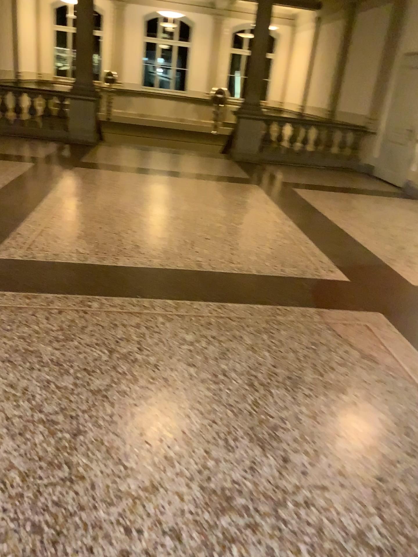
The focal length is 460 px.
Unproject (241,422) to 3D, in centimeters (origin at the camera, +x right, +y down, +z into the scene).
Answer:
(14, 64, 199)

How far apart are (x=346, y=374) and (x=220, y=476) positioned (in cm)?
104

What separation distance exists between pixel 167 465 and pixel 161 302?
4.61ft

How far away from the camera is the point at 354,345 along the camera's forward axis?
8.98 feet

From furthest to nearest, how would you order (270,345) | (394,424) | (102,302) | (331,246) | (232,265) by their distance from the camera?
(331,246), (232,265), (102,302), (270,345), (394,424)

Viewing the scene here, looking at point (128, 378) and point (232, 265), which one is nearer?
point (128, 378)

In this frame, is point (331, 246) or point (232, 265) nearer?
point (232, 265)

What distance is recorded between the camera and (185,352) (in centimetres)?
245

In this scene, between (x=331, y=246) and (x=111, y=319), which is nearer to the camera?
(x=111, y=319)

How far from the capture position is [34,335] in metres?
2.46

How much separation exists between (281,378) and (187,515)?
0.95 metres

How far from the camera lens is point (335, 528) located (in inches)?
61.3

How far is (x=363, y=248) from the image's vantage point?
179 inches

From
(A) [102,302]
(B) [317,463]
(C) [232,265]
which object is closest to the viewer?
(B) [317,463]

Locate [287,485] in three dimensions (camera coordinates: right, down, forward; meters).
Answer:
(0.29, 0.78, 1.70)

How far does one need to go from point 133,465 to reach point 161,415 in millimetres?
294

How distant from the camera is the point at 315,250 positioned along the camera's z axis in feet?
14.4

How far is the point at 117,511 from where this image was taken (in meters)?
1.52

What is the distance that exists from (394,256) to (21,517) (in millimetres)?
3931

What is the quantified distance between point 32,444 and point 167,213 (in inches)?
134

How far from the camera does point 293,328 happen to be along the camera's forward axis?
9.38 feet

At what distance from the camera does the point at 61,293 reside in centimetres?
298

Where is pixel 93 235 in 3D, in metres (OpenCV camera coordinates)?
(-1.00, -0.33, 4.05)
